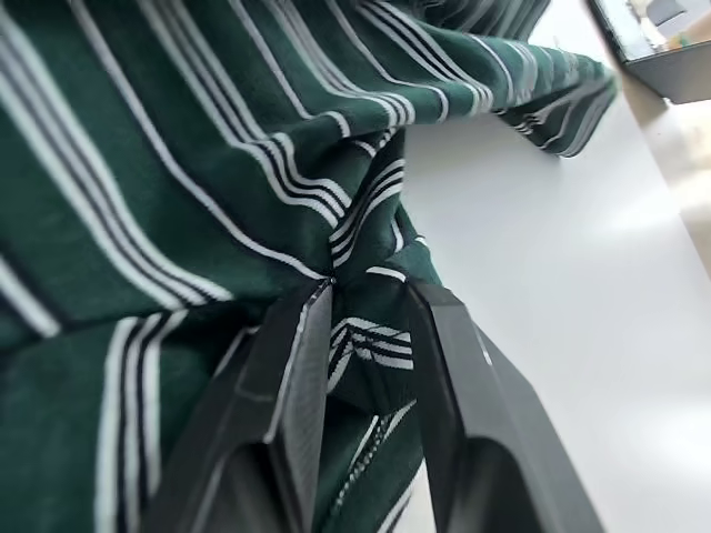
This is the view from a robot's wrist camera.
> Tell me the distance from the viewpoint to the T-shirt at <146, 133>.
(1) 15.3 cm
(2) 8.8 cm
2
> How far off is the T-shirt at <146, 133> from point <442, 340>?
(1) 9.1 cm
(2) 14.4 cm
1
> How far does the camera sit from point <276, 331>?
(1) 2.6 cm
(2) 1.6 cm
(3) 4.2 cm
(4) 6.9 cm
4
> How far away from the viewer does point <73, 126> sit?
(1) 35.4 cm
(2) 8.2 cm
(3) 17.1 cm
2
